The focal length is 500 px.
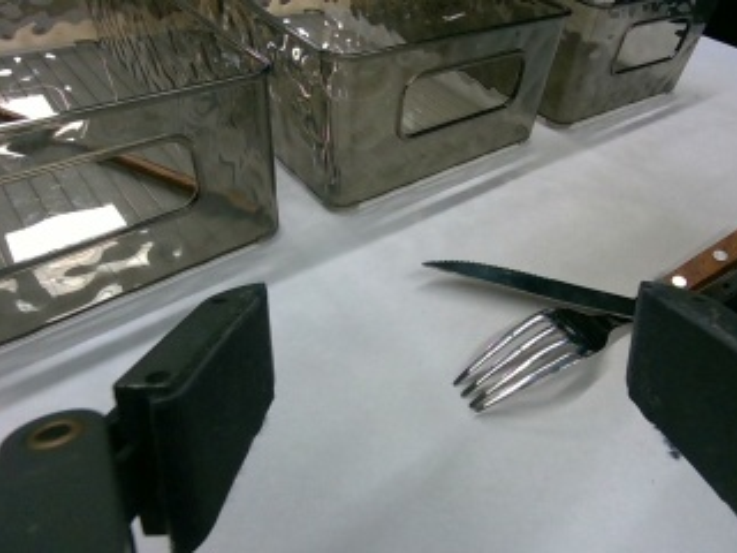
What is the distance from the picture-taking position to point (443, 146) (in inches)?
10.17

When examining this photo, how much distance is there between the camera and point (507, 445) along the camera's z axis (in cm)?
16.2

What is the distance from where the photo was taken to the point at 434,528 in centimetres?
14.3

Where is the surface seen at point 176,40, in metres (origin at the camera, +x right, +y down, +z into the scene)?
(-0.091, -0.113, 0.246)

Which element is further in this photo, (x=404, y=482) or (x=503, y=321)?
(x=503, y=321)

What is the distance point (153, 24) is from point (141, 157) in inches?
2.67

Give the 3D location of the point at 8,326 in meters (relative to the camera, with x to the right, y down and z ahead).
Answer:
(-0.121, 0.017, 0.178)

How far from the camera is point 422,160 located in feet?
0.841

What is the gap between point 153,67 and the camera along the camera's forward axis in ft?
0.952

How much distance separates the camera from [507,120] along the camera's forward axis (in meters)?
0.278

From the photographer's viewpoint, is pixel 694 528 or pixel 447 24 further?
pixel 447 24

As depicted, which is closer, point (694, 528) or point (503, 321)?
point (694, 528)

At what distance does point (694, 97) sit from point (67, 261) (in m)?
0.433

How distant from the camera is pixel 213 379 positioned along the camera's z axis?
0.075 meters

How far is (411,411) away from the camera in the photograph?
171 millimetres

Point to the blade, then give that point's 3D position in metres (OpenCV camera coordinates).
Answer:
(523, 284), at (0.067, 0.003, 0.210)

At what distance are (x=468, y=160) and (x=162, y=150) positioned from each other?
6.53 inches

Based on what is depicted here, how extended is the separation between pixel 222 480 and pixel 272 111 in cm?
20.8
